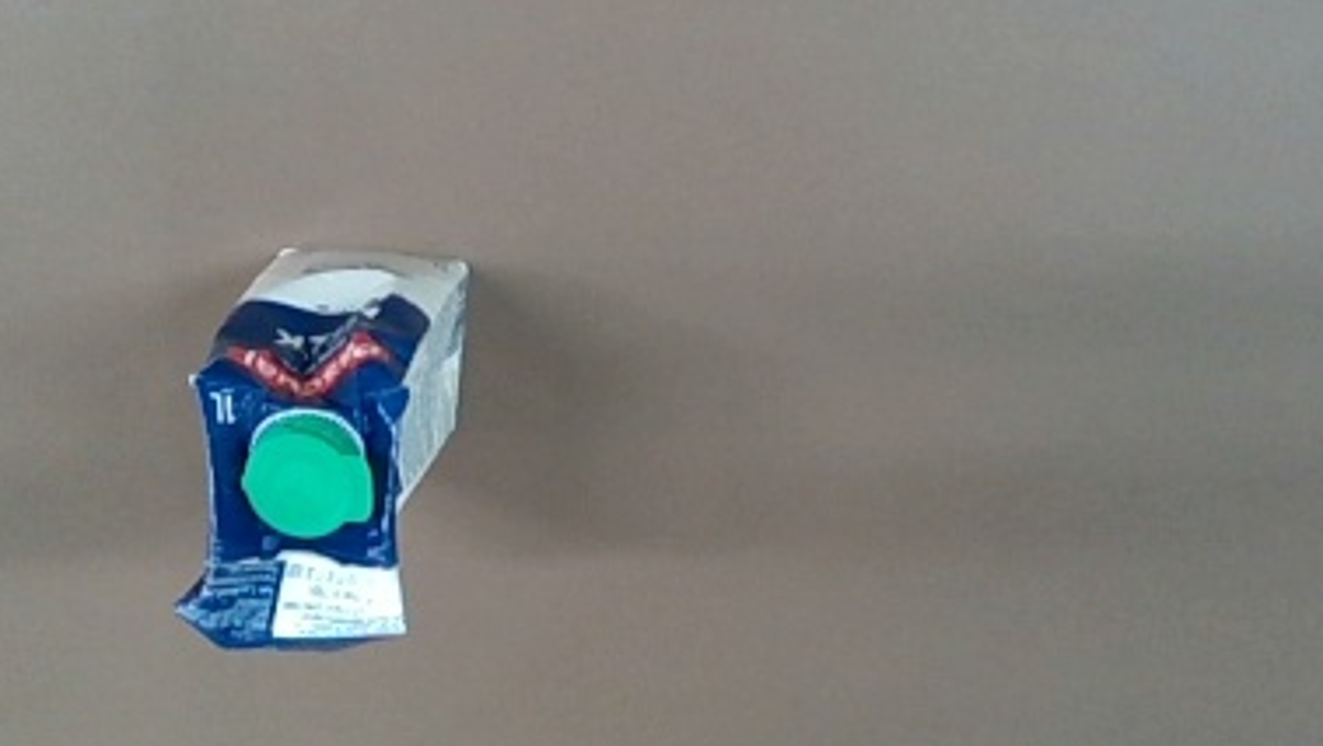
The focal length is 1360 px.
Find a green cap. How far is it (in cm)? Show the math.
Position in the image: (306, 478)
Endpoints: (243, 474), (369, 474)
Apparent span = 369 - 243 = 126 px
Actual span: about 3.4 cm
Distance = focal length * actual span / apparent span = 1360 * 3.4 / 126 = 36.7 cm
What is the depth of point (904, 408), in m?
0.554
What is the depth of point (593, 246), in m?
0.538
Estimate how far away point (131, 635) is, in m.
0.577
